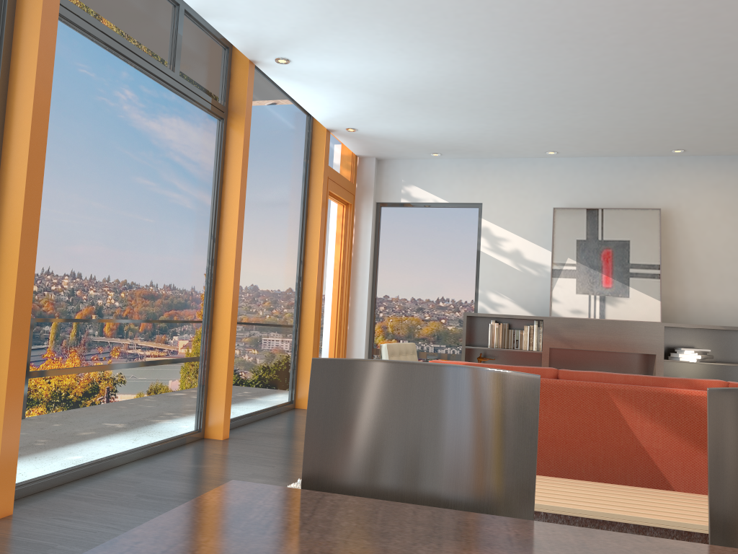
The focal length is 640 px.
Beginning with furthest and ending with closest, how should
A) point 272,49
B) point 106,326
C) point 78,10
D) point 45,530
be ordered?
point 272,49
point 106,326
point 78,10
point 45,530

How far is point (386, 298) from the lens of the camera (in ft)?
27.7

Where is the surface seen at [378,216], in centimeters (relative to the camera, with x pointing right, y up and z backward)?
(13, 74, -855)

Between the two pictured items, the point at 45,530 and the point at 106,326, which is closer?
the point at 45,530

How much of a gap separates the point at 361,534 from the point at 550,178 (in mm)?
7442

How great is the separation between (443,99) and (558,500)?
4.32 metres

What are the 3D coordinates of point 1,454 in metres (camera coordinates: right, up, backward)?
(-1.75, -0.87, -3.05)

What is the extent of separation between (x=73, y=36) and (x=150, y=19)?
80 cm

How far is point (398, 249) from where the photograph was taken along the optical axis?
8463mm

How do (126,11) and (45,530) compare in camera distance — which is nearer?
(45,530)

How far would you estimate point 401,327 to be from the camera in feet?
27.4

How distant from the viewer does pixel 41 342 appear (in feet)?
11.5

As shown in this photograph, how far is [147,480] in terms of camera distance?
12.7 ft

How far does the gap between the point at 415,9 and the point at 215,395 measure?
3.30 meters

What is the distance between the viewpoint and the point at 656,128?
21.6ft

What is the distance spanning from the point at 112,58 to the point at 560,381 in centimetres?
327

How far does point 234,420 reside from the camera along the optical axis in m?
5.74

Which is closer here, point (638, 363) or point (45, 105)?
point (45, 105)

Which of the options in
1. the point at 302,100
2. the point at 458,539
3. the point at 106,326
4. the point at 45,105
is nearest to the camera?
the point at 458,539

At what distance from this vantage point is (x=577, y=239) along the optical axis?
7604 mm

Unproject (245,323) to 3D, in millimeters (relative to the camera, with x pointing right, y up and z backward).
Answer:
(-1140, -480, -5895)

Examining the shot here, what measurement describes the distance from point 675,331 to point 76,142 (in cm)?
646

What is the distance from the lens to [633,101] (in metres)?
5.84
